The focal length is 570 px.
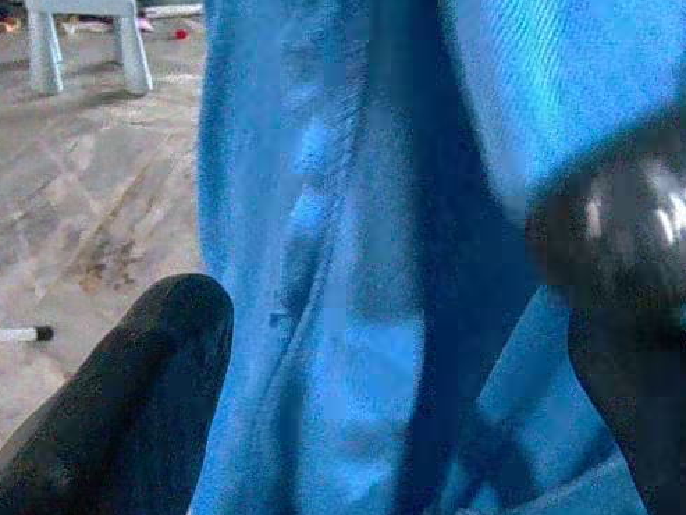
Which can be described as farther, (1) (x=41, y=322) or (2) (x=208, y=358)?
(1) (x=41, y=322)

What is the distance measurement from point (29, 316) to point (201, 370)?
3.666 feet

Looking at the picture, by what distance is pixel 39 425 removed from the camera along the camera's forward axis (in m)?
0.061

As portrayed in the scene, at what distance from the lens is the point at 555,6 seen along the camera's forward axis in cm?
6.4

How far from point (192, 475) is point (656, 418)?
64mm

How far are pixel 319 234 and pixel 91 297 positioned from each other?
111.0cm

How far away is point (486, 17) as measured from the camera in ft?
0.216

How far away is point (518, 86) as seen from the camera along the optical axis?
0.065 meters

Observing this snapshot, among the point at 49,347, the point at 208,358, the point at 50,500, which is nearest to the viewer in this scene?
the point at 50,500

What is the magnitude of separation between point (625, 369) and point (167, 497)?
0.063 meters

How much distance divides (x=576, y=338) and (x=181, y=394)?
2.37 inches

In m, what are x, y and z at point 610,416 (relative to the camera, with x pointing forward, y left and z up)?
(0.080, -0.039, -0.023)

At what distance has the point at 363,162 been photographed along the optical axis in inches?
4.15

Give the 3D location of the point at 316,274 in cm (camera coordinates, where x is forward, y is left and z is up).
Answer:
(12.1, 0.6, -0.4)

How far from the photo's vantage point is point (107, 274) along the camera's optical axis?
3.841 feet

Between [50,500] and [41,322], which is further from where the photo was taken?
[41,322]

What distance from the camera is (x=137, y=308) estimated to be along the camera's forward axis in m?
0.085

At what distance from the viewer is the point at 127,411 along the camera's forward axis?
0.212ft

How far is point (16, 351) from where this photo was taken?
3.245 ft

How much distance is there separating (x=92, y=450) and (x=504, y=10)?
6.6 centimetres

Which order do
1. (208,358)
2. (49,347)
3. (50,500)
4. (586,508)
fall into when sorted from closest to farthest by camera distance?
(50,500)
(208,358)
(586,508)
(49,347)

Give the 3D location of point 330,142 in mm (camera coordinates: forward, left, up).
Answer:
(106, 2, 21)

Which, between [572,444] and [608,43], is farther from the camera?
[572,444]
